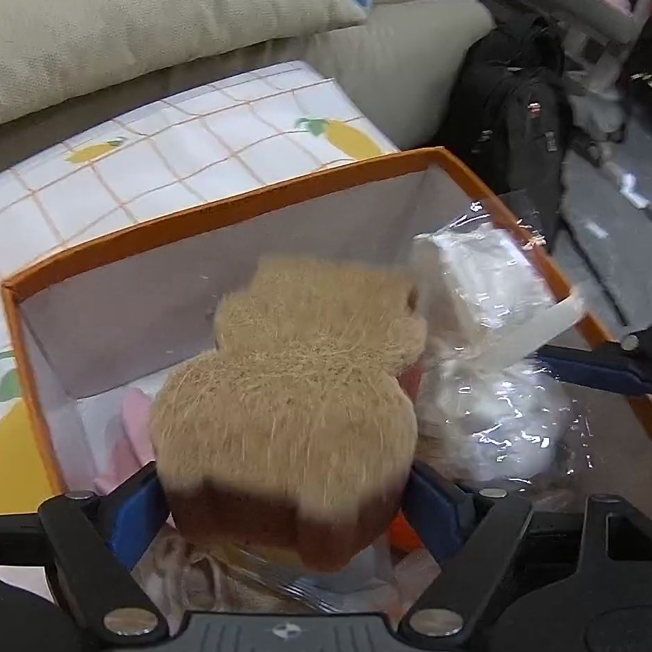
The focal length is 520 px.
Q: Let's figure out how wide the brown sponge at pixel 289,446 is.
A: About 6.6 cm.
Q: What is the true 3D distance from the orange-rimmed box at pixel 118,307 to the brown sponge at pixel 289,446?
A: About 12.4 cm.
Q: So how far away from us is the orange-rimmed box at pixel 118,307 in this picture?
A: About 21.5 cm.
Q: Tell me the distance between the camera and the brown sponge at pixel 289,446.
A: About 12.3 cm.
